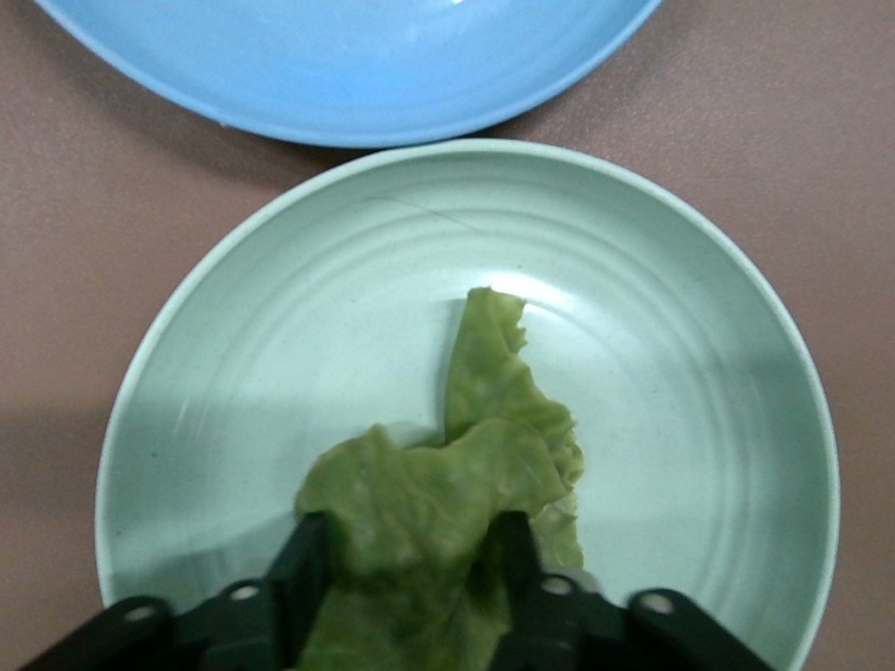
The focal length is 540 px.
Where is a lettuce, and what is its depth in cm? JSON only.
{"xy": [414, 601], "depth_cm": 14.0}
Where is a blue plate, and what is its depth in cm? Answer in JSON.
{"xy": [330, 73], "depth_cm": 14.5}
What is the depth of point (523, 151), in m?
0.14
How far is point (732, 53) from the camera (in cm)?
16.3
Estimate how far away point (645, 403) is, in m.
0.16
